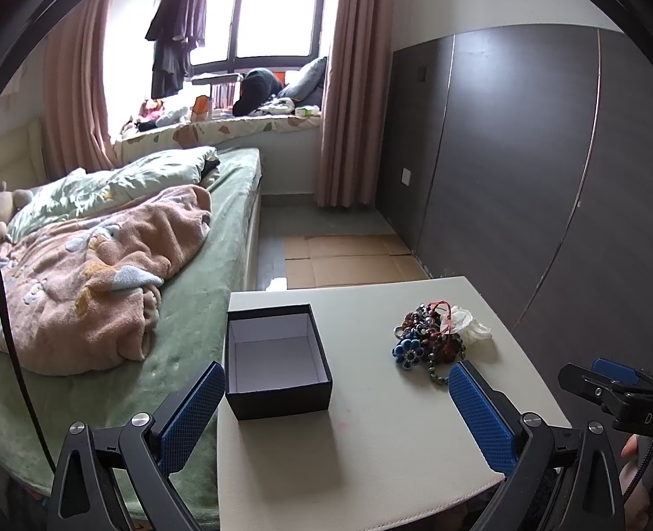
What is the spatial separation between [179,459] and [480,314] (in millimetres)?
462

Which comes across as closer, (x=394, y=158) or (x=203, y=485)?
(x=203, y=485)

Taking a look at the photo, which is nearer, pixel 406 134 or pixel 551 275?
pixel 551 275

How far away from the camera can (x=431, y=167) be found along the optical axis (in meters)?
1.170

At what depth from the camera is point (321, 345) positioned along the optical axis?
10.85 inches

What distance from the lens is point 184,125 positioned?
1.425 metres

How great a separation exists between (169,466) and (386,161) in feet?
6.081

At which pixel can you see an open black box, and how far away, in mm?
(277, 361), 314 mm

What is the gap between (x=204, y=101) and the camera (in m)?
1.434

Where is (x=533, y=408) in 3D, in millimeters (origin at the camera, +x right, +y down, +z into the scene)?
(279, 187, 240)

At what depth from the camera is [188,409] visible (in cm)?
7.2

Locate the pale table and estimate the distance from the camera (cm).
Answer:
(376, 438), 23.7 cm

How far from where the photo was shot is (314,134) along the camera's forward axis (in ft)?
5.329

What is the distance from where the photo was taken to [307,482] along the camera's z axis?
0.193 meters

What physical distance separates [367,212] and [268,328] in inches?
65.09

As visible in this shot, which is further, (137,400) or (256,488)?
(137,400)

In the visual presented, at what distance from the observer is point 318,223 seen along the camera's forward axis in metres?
1.677

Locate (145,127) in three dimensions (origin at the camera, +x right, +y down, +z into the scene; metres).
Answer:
(-1.469, -1.153, 1.599)

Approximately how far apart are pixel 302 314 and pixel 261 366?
84 millimetres
